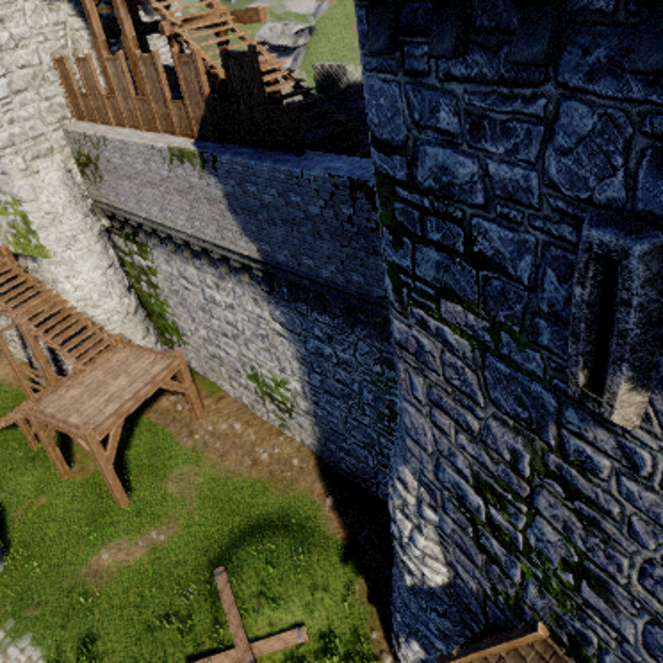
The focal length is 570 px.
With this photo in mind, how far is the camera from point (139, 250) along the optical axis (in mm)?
20814

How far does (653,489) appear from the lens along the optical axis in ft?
17.6

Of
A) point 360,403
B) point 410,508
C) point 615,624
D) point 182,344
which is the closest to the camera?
point 615,624

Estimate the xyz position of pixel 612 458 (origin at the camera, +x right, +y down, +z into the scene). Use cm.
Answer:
(265, 119, 567)

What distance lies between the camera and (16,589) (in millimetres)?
16441

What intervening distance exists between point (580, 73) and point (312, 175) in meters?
7.23

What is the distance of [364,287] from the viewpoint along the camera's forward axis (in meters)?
11.6

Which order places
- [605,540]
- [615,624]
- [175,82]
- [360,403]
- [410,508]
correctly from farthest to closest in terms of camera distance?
[175,82]
[360,403]
[410,508]
[615,624]
[605,540]

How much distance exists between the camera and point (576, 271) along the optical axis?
4.82 meters

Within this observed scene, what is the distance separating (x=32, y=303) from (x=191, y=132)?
9846mm

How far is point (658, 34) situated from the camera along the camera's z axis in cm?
350

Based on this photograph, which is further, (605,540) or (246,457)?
(246,457)

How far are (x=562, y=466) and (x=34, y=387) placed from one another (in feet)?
69.8

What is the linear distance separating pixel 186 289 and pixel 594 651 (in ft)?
51.3

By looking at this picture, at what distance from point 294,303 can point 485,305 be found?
892 centimetres

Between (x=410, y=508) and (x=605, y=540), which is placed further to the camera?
(x=410, y=508)

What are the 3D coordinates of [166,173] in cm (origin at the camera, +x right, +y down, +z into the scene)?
(-457, -437, 1523)

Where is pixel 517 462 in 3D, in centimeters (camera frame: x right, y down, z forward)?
(222, 156, 712)

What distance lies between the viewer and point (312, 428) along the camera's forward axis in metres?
17.8

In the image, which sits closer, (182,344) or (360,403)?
(360,403)

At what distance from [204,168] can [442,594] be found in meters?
10.6

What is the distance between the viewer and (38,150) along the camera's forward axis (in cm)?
1844

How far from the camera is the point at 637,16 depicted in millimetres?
3704
